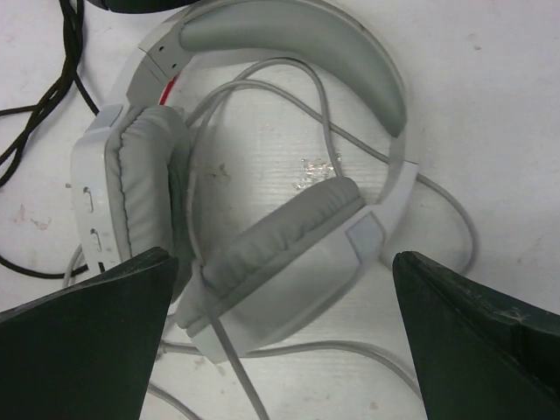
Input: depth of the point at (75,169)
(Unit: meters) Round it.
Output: 0.19 m
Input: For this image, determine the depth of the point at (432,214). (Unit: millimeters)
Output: 240 mm
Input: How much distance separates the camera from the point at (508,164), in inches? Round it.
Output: 9 in
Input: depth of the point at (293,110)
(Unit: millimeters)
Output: 261 mm
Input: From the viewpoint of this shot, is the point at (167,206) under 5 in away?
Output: Nope
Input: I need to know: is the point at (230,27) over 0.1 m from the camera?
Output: Yep
